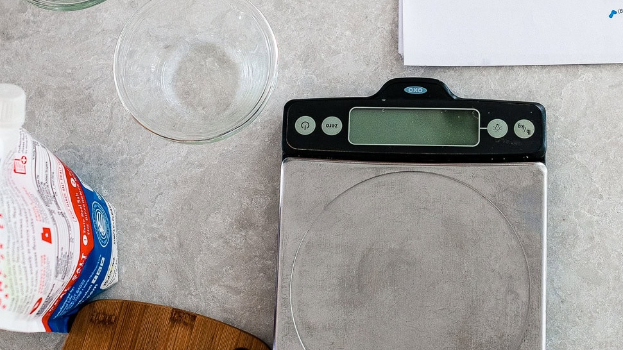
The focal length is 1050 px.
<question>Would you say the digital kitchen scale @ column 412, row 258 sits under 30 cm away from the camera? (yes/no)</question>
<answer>No</answer>
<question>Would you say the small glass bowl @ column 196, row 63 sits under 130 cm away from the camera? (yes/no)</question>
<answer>Yes</answer>
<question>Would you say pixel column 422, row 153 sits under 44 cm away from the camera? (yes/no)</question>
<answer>No</answer>
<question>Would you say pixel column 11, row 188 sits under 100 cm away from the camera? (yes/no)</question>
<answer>Yes</answer>
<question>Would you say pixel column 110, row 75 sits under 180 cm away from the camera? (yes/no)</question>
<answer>Yes</answer>
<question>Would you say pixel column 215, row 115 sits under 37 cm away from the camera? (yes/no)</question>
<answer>No</answer>
